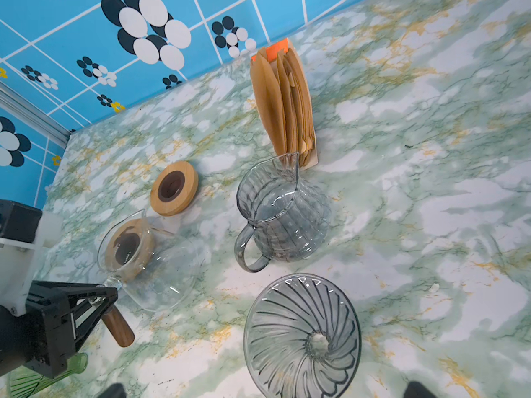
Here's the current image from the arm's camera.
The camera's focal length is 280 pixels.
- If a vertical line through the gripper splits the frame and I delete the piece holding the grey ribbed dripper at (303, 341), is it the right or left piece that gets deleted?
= right
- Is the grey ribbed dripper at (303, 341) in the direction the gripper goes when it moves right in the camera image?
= yes
